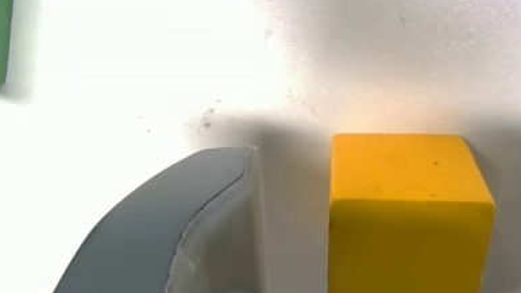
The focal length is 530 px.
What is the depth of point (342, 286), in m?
0.127
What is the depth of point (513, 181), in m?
0.163
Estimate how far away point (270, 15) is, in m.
0.149
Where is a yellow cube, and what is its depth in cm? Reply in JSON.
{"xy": [412, 226], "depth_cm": 11.8}
